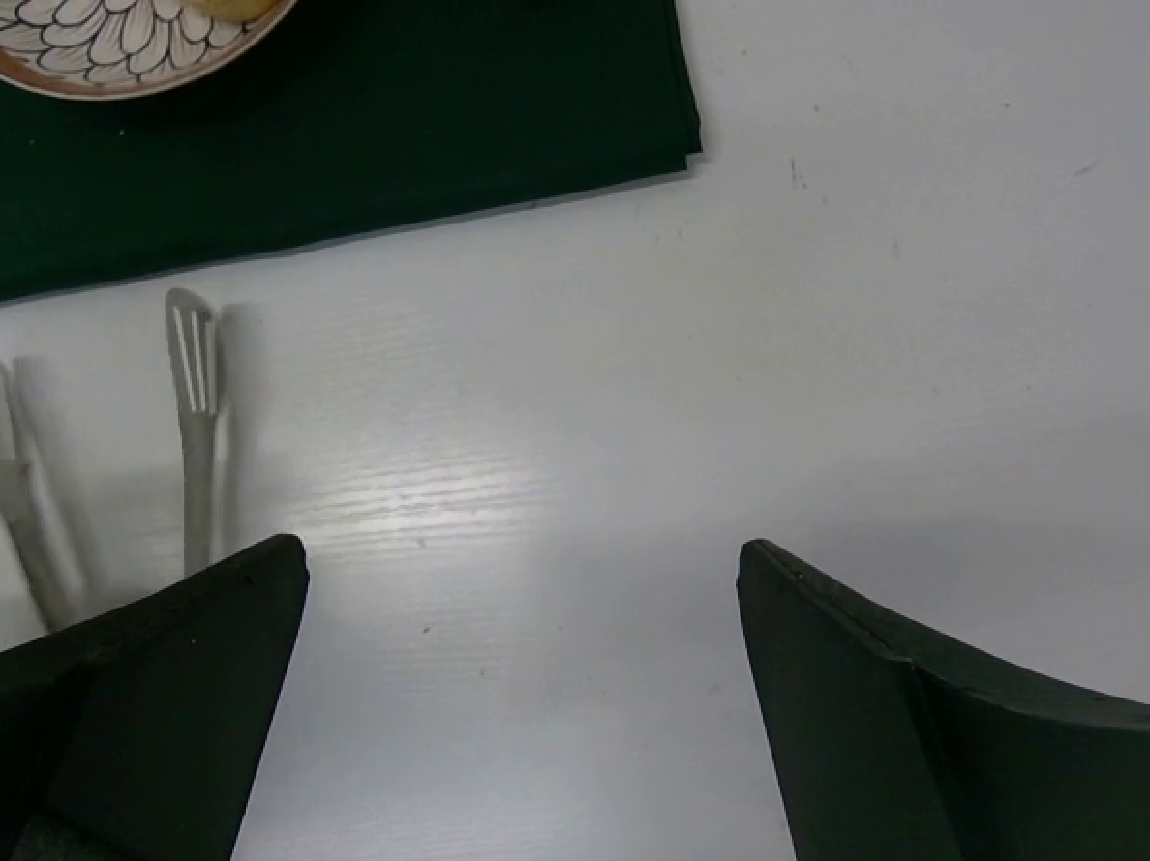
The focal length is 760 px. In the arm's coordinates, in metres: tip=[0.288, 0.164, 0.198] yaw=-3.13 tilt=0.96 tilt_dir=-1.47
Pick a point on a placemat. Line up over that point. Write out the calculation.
Placemat: pixel (378, 115)
Spot straight below the gripper: (592, 539)
Error right in the image ≈ -0.096 m
Error up in the image ≈ 0.190 m
Image right, in the arm's axes = (cos(yaw), sin(yaw)) = (cos(-3.13), sin(-3.13)) = (-1.000, -0.012)
Image up, in the arm's axes = (-sin(yaw), cos(yaw)) = (0.012, -1.000)
Move = error right × image right + error up × image up = -0.096 × (-1.000, -0.012) + 0.190 × (0.012, -1.000) = (0.098, -0.189) m
Target = tip + move = (0.288, 0.164) + (0.098, -0.189) = (0.386, -0.025) m
Length of the move = √(0.098² + (-0.189)²) = 0.213 m
Lined up before the move (within 0.02 m)? 0.213 ≥ 0.02, so no
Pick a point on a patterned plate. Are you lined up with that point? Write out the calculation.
Patterned plate: pixel (80, 49)
Spot straight below the gripper: (592, 539)
Error right in the image ≈ -0.235 m
Error up in the image ≈ 0.225 m
Image right, in the arm's axes = (cos(yaw), sin(yaw)) = (cos(-3.13), sin(-3.13)) = (-1.000, -0.012)
Image up, in the arm's axes = (-sin(yaw), cos(yaw)) = (0.012, -1.000)
Move = error right × image right + error up × image up = -0.235 × (-1.000, -0.012) + 0.225 × (0.012, -1.000) = (0.238, -0.222) m
Target = tip + move = (0.288, 0.164) + (0.238, -0.222) = (0.526, -0.058) m
Length of the move = √(0.238² + (-0.222)²) = 0.325 m
Lined up (within 0.02 m)? 0.325 ≥ 0.02, so no
